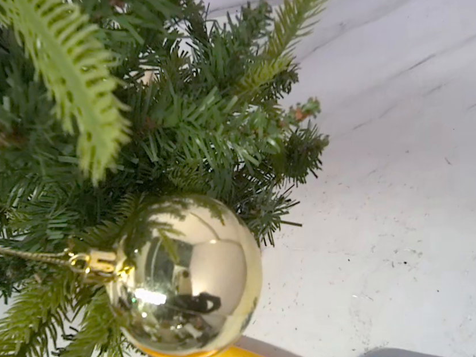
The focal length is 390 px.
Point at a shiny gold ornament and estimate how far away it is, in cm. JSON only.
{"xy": [185, 282], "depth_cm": 13.1}
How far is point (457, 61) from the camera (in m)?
0.394
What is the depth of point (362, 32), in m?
0.455
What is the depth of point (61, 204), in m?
0.174
